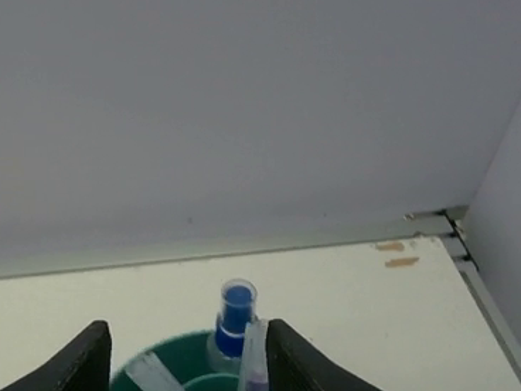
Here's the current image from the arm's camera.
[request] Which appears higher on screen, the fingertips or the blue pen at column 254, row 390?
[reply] In the image, the fingertips appear higher than the blue pen at column 254, row 390.
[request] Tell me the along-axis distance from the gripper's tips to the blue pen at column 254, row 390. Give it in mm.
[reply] Close to 38 millimeters.
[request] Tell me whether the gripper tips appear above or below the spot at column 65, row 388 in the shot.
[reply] The gripper tips appear above the spot at column 65, row 388 in the shot.
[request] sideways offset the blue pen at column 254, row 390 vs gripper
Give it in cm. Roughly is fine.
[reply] About 3 centimeters right.
